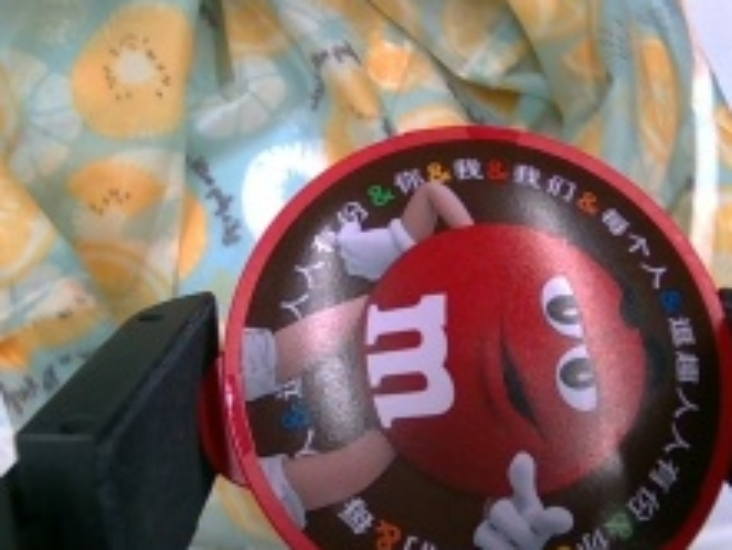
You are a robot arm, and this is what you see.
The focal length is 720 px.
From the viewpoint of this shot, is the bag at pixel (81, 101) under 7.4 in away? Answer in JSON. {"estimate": false}
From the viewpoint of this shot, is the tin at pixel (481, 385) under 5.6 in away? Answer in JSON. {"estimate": true}
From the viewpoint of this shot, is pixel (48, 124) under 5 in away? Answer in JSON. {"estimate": false}
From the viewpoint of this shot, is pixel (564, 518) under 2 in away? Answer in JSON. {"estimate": false}
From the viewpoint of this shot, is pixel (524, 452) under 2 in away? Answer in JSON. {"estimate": false}
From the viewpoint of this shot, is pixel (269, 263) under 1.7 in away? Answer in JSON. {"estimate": false}
